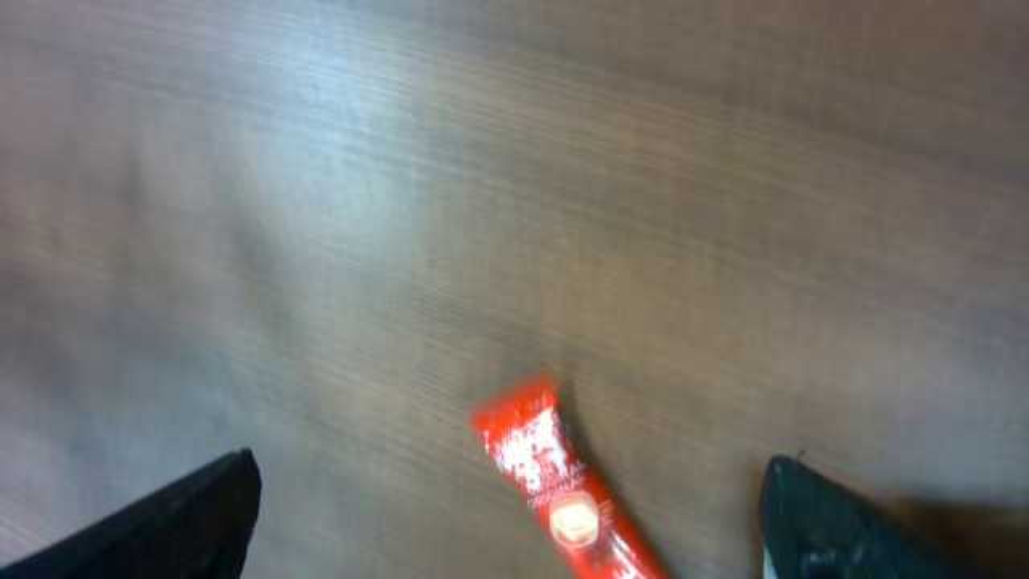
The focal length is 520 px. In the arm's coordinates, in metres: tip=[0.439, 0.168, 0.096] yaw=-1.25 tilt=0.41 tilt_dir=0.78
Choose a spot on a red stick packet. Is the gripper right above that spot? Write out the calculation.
Red stick packet: pixel (516, 423)
Where the gripper would land: (564, 362)
Offset right in the image ≈ -0.017 m
Offset up in the image ≈ -0.022 m
Image right, in the arm's axes = (cos(yaw), sin(yaw)) = (cos(-1.25), sin(-1.25)) = (0.315, -0.949)
Image up, in the arm's axes = (-sin(yaw), cos(yaw)) = (0.949, 0.315)
Move = offset right · image right + offset up · image up = -0.017 · (0.315, -0.949) + (-0.022) · (0.949, 0.315) = (-0.026, 0.009) m
Target = tip + move = (0.439, 0.168) + (-0.026, 0.009) = (0.413, 0.177) m
Length of the move = √((-0.026)² + 0.009²) = 0.028 m
Lined up (within 0.02 m)? 0.028 ≥ 0.02, so no
